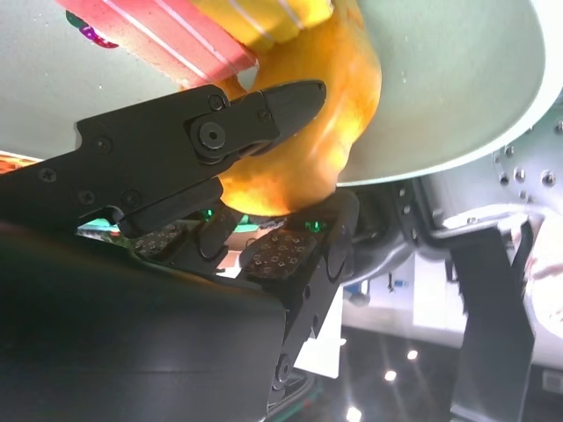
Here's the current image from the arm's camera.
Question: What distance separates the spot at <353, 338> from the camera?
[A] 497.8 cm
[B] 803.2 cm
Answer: A

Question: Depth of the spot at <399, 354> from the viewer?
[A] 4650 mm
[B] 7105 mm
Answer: A

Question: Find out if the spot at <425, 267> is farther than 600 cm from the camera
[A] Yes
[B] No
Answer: B

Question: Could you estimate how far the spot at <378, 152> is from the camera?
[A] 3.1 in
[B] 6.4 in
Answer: B

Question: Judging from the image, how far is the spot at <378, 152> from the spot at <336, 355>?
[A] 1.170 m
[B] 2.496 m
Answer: B

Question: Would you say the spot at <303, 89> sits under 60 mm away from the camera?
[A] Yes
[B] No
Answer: B

